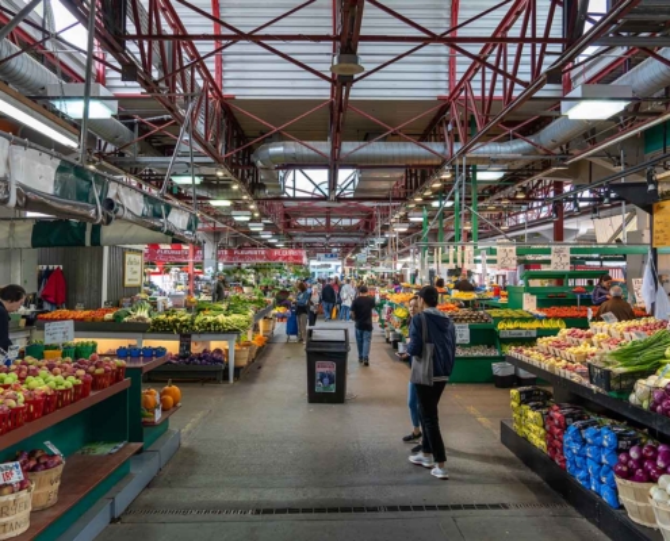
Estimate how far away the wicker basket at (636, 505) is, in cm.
350.4
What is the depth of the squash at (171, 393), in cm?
639.1
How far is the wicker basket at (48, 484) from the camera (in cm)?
337.7
